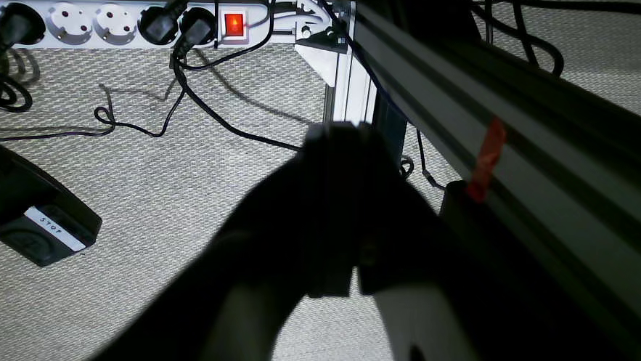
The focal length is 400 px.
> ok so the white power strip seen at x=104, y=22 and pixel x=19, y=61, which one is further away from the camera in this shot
pixel x=19, y=61
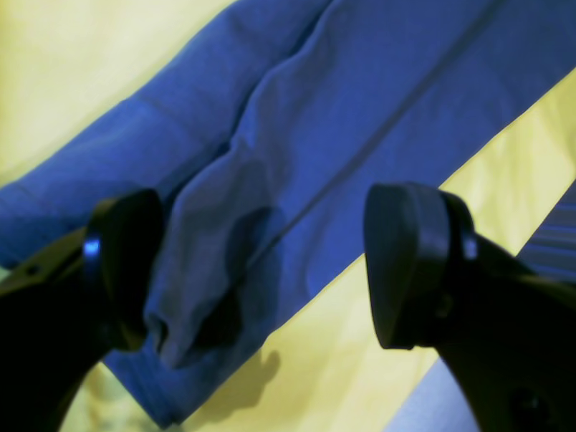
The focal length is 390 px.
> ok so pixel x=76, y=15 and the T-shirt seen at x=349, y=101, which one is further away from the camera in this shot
the T-shirt seen at x=349, y=101
